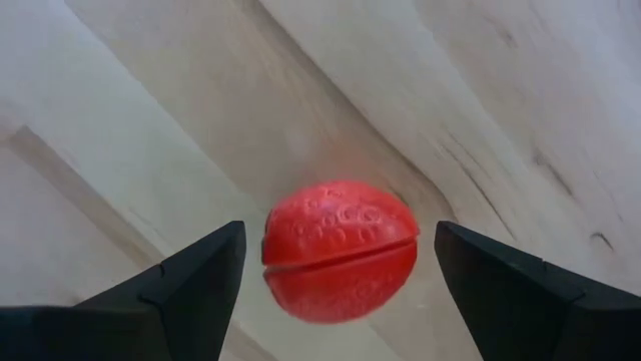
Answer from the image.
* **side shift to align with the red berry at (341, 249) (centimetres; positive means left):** 0.4
